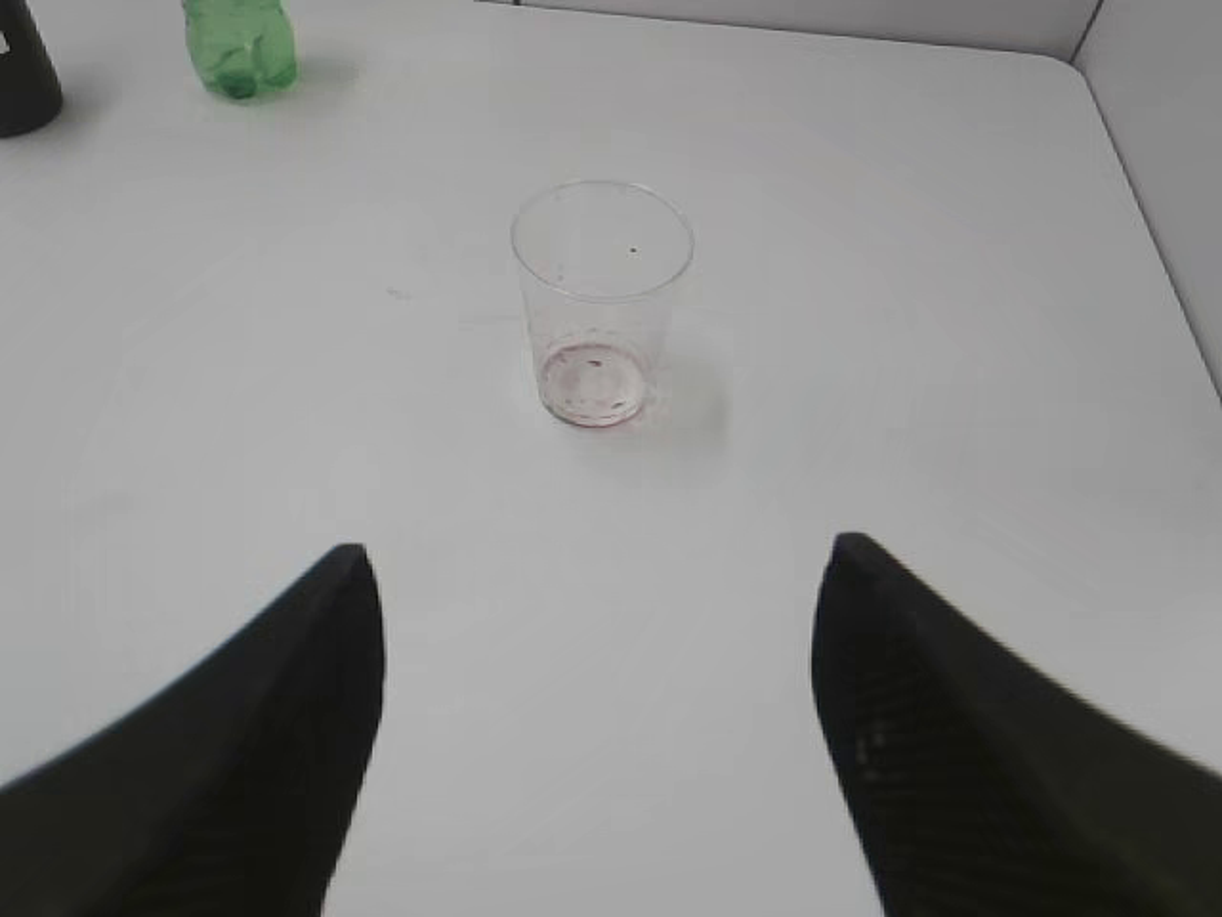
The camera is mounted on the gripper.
Query: Asked which side of the cup the bottle at column 239, row 39 is on, which answer would be a lie, right or left?
Result: Right
Query: To close the gap between the cup and the bottle at column 239, row 39 by moving only the bottle at column 239, row 39, which way should the arm slide it in the image, right or left?
Result: Right
Query: A graduated filter darkens the photo progressively toward its top edge. Which of the cup or the bottle at column 239, row 39 gets darkened more?
Result: The bottle
